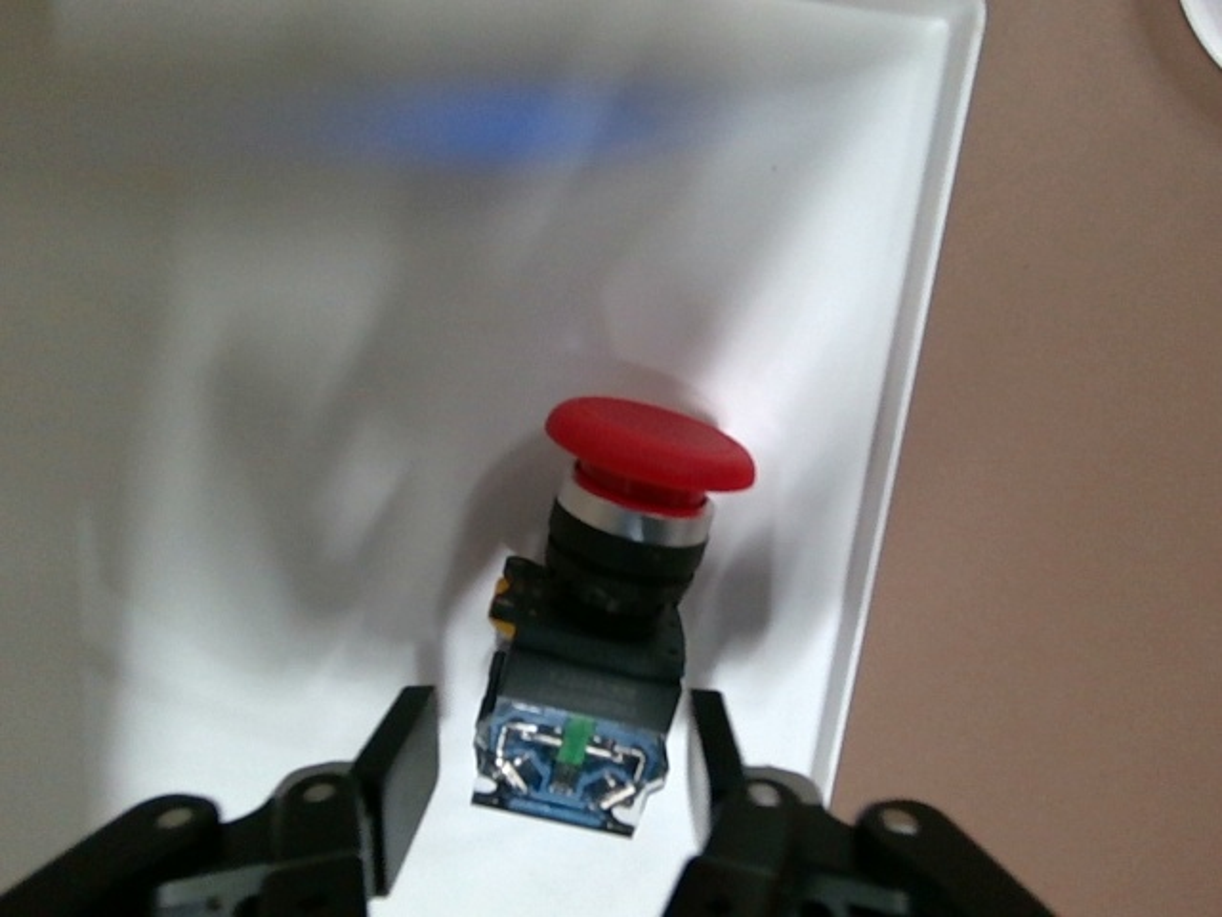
What would the coordinates of the red button be in the camera's reference frame (x right, y up, z backward), in millimetres?
5, 2, -153
